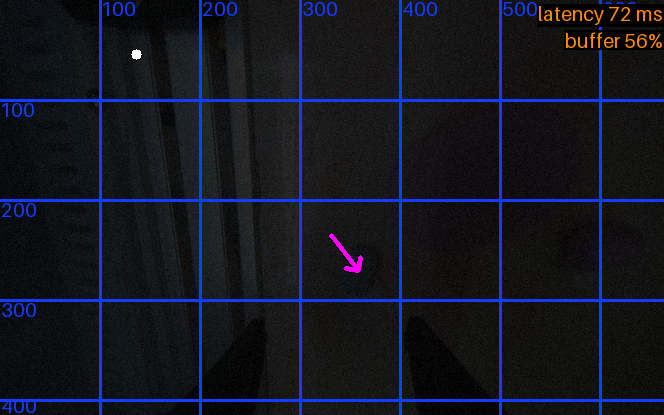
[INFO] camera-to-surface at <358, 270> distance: 10.3 cm
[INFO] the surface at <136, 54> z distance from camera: 10.7 cm
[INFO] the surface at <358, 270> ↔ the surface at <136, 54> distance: 13.7 cm
